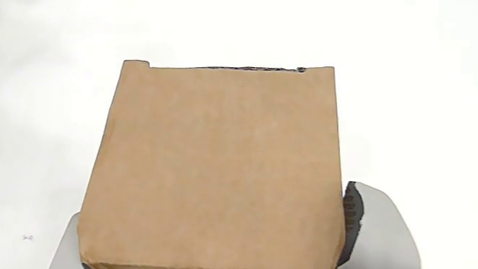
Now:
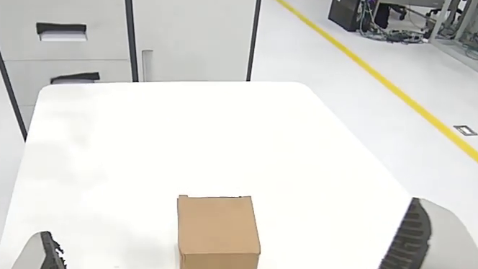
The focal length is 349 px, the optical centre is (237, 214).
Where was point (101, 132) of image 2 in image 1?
out of view
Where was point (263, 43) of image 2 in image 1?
out of view
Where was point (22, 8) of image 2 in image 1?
out of view
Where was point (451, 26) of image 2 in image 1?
out of view
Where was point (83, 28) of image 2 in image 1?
out of view
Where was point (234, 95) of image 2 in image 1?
out of view
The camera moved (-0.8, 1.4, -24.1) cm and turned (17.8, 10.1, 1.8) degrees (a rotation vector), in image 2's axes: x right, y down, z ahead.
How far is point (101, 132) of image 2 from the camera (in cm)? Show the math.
Same point in image 1: out of view, so can't triangulate
Depth ~ 60.0 cm
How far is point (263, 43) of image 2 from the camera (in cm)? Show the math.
Same point in image 1: out of view, so can't triangulate
Depth ~ 291.0 cm
